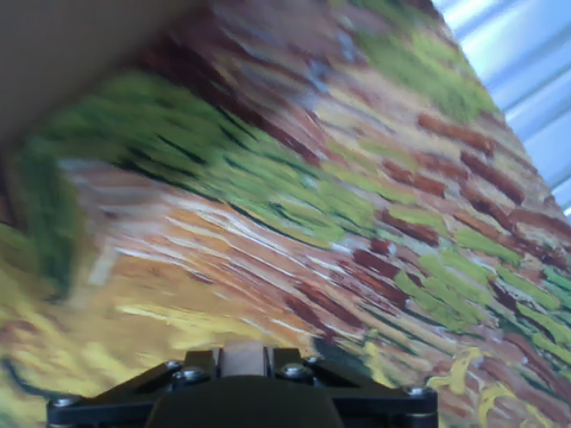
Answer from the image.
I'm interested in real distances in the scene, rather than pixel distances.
Question: Give me the direct distance from point column 381, row 60 to point column 462, row 370.
Answer: I get 0.230 meters.

Question: How distant is point column 347, row 42 from point column 70, row 105?
Answer: Straight line: 0.199 meters.

Question: Say how far point column 563, row 245 is from point column 110, row 107.
Answer: I'd say 0.335 meters.

Question: What's the camera's distance to point column 381, row 60?
Answer: Approximately 0.378 meters.

Question: Report the depth value at point column 462, row 370.
Answer: Somewhere near 0.401 meters.

Question: Work out how far point column 347, row 42 is from the camera's viewpoint.
Answer: About 0.376 meters.

Question: camera to point column 563, row 245 distance pls
Answer: That's 0.395 meters.

Question: Tell me the distance from the viewpoint to point column 36, row 275.
Answer: Close to 0.385 meters.

